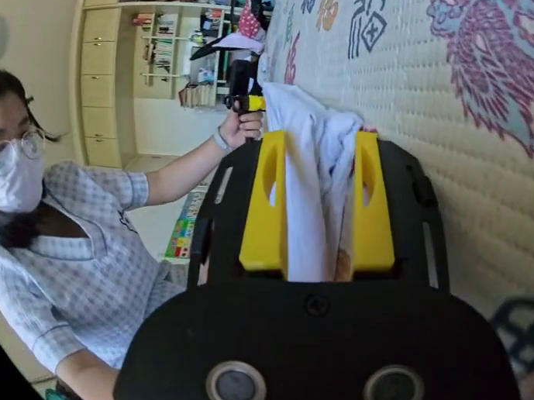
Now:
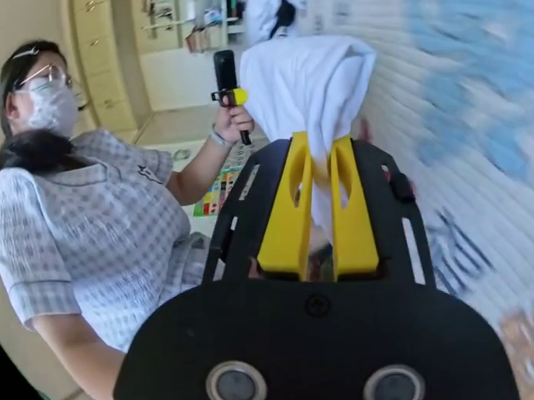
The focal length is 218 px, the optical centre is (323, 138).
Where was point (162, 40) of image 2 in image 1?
[157, 89]
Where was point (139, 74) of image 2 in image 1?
[131, 116]
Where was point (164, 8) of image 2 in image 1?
[163, 60]
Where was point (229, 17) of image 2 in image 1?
[219, 79]
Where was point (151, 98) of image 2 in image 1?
[138, 140]
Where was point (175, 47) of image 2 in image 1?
[168, 98]
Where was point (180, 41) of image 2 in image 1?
[173, 93]
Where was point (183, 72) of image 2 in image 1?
[171, 122]
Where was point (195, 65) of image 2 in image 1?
[183, 118]
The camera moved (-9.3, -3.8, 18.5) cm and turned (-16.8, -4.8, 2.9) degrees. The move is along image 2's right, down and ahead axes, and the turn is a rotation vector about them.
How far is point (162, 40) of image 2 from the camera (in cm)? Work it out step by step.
Match in image 1: (157, 89)
Lens distortion: too large to triangulate
Depth by eye: about 197.4 cm
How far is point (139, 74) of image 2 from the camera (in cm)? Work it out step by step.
Match in image 1: (131, 116)
Lens distortion: too large to triangulate
Depth by eye: about 207.7 cm
